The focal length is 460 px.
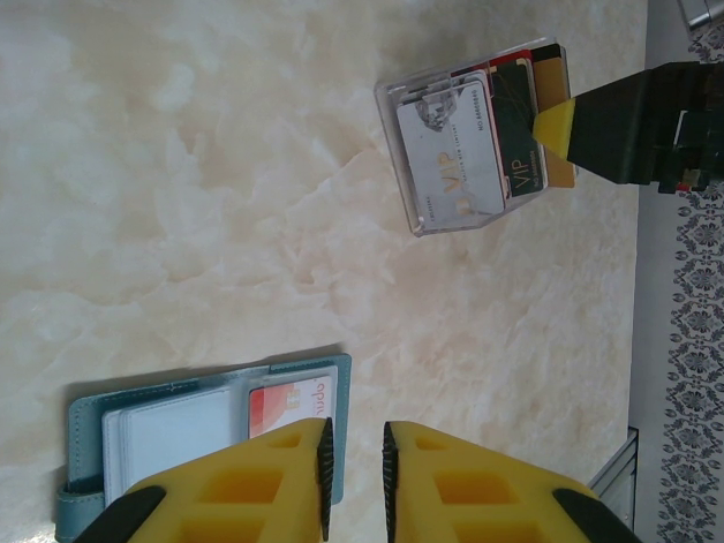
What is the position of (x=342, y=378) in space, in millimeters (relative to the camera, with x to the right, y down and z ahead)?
(-12, 69, 292)

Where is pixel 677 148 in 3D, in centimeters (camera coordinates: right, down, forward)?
(16.6, -6.5, 23.9)

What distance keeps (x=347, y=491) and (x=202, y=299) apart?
0.18 m

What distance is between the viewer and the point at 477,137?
0.968 ft

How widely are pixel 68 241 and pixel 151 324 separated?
2.08 inches

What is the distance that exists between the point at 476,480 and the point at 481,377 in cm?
35.8

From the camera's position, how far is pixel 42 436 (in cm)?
19.4

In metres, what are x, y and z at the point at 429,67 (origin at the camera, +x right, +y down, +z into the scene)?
(0.048, -0.146, 0.325)

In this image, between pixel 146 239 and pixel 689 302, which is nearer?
pixel 146 239

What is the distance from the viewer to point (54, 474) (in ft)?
0.65

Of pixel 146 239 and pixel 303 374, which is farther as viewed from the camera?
pixel 303 374

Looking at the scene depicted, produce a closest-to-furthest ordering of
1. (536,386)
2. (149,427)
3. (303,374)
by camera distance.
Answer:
(149,427) < (303,374) < (536,386)

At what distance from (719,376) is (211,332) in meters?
0.69

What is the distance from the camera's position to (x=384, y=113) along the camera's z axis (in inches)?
11.91

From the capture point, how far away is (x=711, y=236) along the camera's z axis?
588 mm

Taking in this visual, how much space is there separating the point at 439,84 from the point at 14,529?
0.32 meters

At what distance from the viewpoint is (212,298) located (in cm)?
23.8

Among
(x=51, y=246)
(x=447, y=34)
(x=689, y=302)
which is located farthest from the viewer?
(x=689, y=302)

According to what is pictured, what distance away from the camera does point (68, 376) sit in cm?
19.8

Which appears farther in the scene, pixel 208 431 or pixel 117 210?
pixel 208 431

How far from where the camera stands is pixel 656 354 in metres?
0.66

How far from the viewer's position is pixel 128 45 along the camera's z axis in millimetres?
200

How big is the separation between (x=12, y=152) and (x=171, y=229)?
6.9 cm
